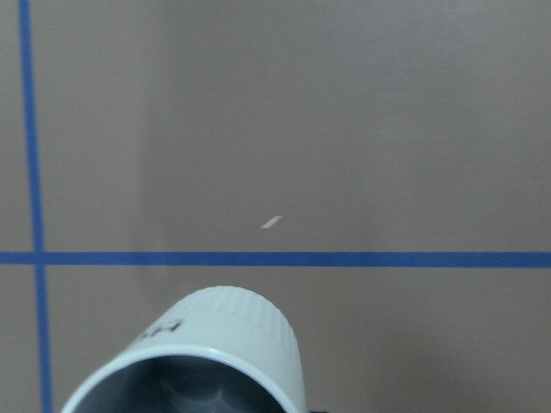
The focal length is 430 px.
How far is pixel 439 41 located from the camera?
28.3 cm

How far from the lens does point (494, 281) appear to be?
28.1cm

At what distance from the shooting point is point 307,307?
303 mm

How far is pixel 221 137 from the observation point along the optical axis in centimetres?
31.0

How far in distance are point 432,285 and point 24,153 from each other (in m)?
0.323

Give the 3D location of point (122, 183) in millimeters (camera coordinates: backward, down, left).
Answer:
(-324, -17, 116)

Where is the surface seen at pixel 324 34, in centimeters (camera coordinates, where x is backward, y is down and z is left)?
(-29.6, -11.9, -3.4)

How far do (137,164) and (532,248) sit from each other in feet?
0.917

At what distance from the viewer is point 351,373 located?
0.982 feet

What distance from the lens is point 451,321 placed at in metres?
0.287

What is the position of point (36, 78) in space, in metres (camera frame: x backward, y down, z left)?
(-0.334, -0.101, 0.189)

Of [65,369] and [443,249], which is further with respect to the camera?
[65,369]

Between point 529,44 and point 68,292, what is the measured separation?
1.221ft

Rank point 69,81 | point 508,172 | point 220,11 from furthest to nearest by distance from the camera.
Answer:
point 69,81, point 220,11, point 508,172

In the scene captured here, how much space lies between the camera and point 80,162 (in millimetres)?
330

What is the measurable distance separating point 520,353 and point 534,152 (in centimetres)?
13.0

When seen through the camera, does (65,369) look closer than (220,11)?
No

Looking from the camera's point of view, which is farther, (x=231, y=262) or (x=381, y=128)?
(x=231, y=262)

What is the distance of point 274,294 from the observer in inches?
12.10

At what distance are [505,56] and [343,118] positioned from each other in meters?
0.109

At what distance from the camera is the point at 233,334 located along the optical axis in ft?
0.426

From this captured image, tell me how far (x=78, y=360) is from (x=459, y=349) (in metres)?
0.283

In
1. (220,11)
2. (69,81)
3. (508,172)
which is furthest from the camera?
(69,81)
